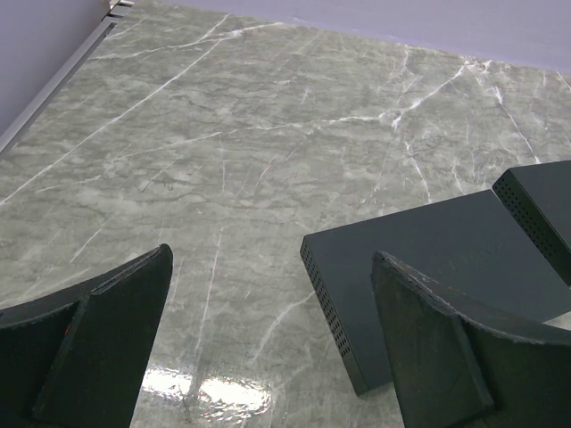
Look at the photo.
Prompt: Quick one: depth of point (233, 31)?
1) 7.8cm
2) 13.5cm
3) 41.0cm
4) 23.5cm
Response: 3) 41.0cm

Prompt: Please report the distance between the lens and point (247, 185).
1) 13.1cm
2) 133.6cm
3) 28.4cm
4) 61.6cm
Response: 3) 28.4cm

Prompt: What's the range from the camera to point (230, 98)?
1) 34.3cm
2) 21.0cm
Response: 1) 34.3cm

Prompt: Estimate the distance from the camera to point (91, 227).
1) 15.5cm
2) 24.9cm
3) 9.6cm
4) 40.2cm
Response: 2) 24.9cm

Prompt: point (309, 180) vs point (453, 356), which is further away
1) point (453, 356)
2) point (309, 180)
Response: 2) point (309, 180)

Prompt: In the actual world, point (233, 31) is how far from point (247, 185)?
1) 23.3cm
2) 16.3cm
3) 47.5cm
4) 33.3cm
Response: 1) 23.3cm

Prompt: Find the depth of point (431, 37).
1) 20.8cm
2) 42.6cm
3) 178.9cm
4) 87.3cm
Response: 2) 42.6cm

Prompt: How far apart are point (453, 356) and point (230, 98) in real space, point to point?
1) 31.7cm
2) 17.1cm
3) 5.0cm
4) 9.2cm
Response: 1) 31.7cm

